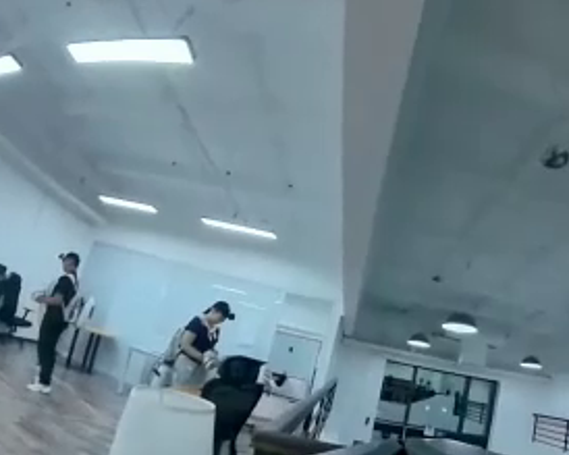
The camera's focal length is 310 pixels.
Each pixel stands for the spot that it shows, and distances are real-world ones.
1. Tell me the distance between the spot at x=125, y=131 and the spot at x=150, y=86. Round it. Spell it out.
one hundred fifteen centimetres
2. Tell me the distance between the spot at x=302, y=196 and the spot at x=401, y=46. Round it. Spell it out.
three hundred seventy-two centimetres
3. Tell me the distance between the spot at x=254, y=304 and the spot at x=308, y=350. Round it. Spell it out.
one hundred thirteen centimetres
